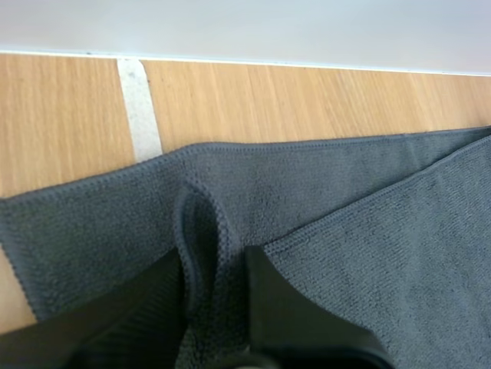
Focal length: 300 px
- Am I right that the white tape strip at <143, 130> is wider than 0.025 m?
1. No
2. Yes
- 1
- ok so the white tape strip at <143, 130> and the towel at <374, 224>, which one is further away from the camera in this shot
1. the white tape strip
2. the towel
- 2
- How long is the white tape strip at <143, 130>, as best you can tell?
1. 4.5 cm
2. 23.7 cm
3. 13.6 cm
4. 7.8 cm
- 1
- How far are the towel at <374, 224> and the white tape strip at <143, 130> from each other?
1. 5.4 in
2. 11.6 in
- 1
